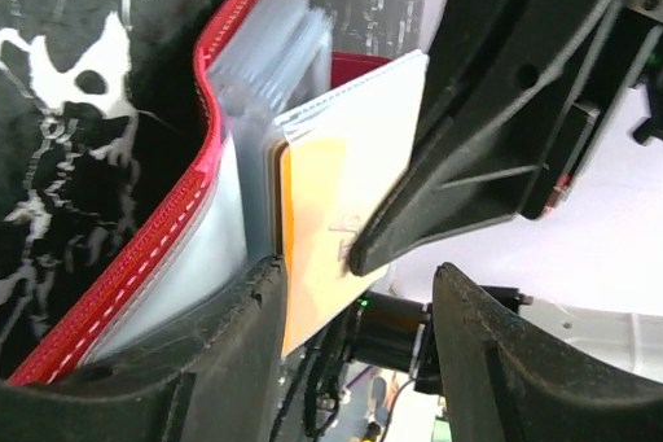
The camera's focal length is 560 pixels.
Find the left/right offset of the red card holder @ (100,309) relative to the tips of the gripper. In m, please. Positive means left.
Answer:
0.042
